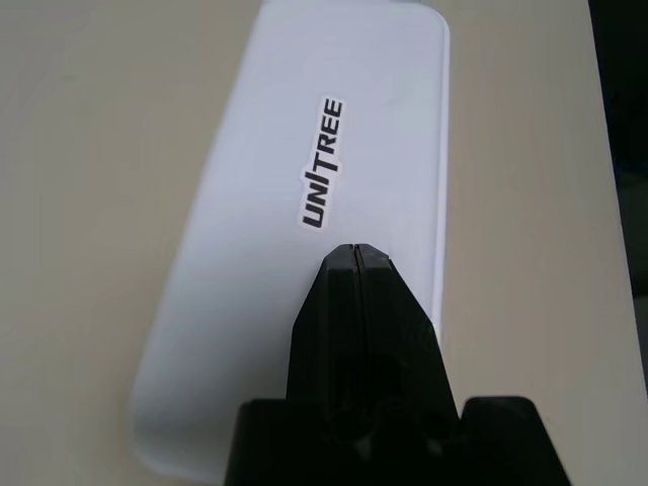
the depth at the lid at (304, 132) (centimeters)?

About 15.4 cm.

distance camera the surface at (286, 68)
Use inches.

About 6.6 in.

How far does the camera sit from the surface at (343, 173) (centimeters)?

About 14.9 cm.

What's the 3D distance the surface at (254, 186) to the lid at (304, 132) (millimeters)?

About 34 mm.

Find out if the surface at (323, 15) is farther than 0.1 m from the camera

Yes.

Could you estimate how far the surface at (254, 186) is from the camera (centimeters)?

About 13.5 cm.

